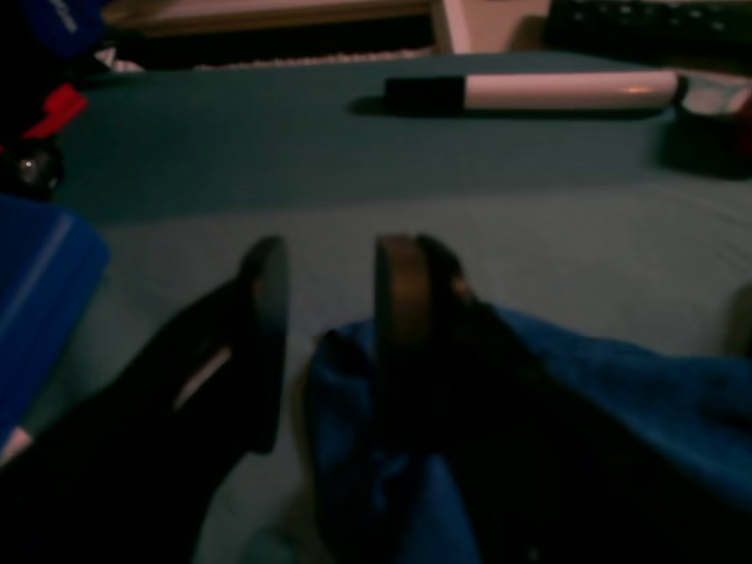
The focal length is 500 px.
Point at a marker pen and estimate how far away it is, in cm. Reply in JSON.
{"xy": [605, 91], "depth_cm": 24.1}
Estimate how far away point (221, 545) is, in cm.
17.3
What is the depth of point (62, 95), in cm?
26.8
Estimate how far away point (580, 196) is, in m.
0.229
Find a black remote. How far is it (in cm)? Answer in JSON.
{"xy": [634, 28], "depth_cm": 25.3}
